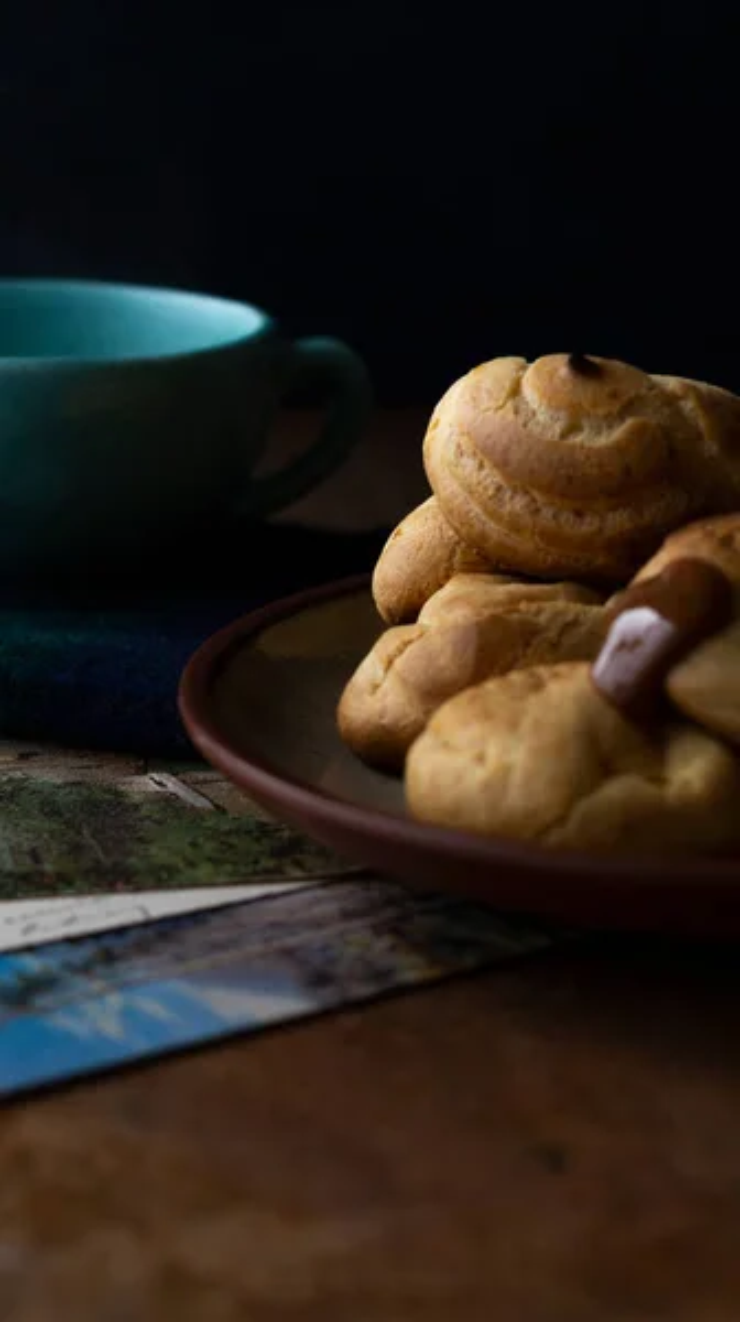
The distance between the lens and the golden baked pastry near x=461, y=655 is forty-nine centimetres.
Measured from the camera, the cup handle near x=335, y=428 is seventy-two centimetres away.
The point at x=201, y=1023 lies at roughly forty-five centimetres from the camera.
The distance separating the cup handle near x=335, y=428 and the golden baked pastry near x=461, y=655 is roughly twenty-four centimetres.
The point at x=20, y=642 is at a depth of fifty-nine centimetres.
